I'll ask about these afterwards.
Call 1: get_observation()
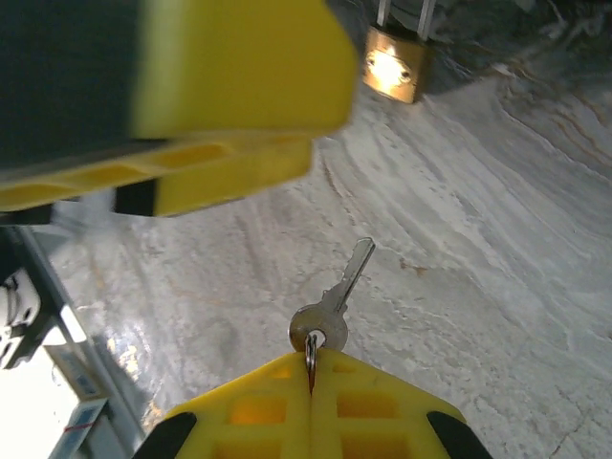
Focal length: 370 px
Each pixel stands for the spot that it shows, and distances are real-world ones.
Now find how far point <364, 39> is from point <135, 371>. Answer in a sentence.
The distance from point <135, 371> to point <364, 39> is 0.230 metres.
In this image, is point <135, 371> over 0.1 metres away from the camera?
Yes
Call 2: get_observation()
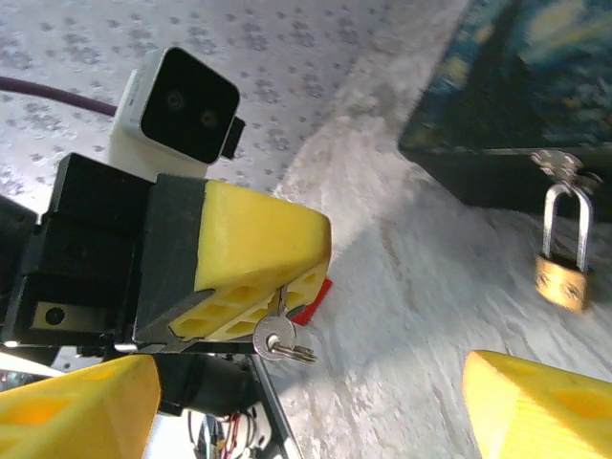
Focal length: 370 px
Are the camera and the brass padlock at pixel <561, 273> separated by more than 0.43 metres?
No
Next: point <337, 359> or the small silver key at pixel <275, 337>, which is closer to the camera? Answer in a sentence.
Of the small silver key at pixel <275, 337> and point <337, 359>, the one nearer the lens is the small silver key at pixel <275, 337>.
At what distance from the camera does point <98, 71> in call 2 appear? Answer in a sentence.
Along the camera's viewing axis, point <98, 71> in call 2 is 0.556 metres out.
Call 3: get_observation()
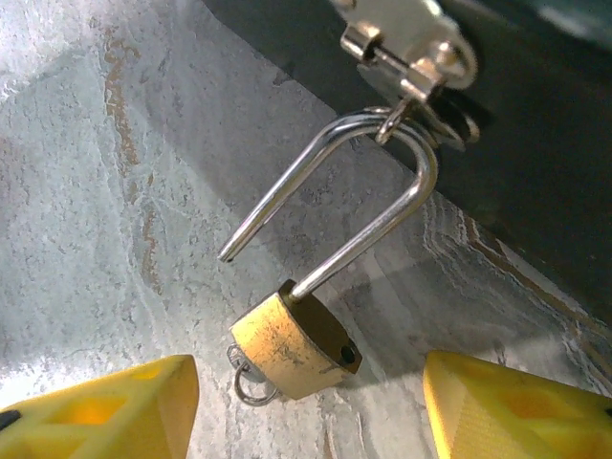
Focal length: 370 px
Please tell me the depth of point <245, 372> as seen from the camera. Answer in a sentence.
Relative to the camera, point <245, 372> sits at a depth of 0.122 metres.
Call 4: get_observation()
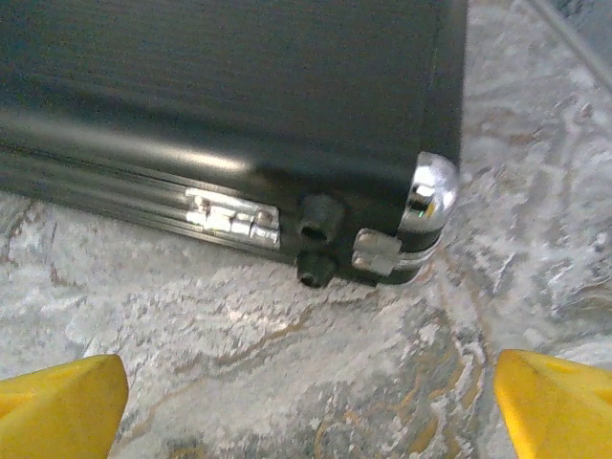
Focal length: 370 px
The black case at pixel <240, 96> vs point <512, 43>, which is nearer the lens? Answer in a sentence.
Of the two, the black case at pixel <240, 96> and point <512, 43>, the one nearest the camera is the black case at pixel <240, 96>.
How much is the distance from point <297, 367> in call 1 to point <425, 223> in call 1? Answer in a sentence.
Taking depth into account, point <297, 367> in call 1 and point <425, 223> in call 1 are 0.099 metres apart.
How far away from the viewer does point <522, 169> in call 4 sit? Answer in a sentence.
Looking through the camera, point <522, 169> in call 4 is about 0.189 metres away.
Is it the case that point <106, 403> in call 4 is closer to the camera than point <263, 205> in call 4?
Yes
